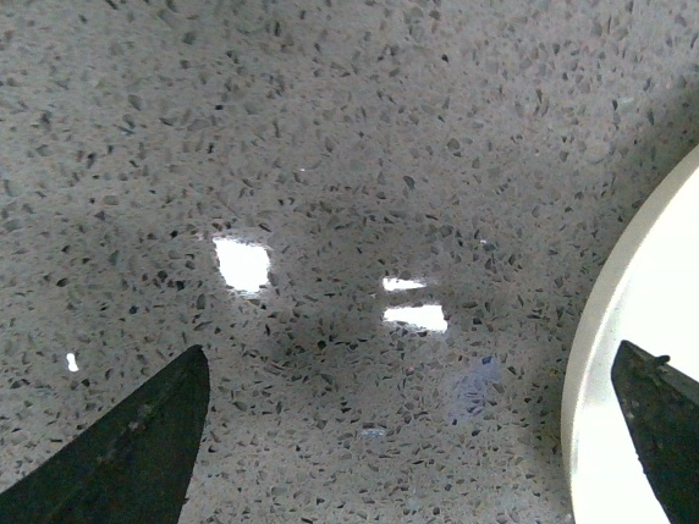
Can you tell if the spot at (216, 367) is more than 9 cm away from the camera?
Yes.
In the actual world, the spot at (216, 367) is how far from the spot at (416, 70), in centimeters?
8.4 cm.
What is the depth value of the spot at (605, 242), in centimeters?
12.2 cm.
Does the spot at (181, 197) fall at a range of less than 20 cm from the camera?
Yes.
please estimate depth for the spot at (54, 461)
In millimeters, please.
68 mm.
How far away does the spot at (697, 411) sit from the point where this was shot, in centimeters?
7.6 cm.
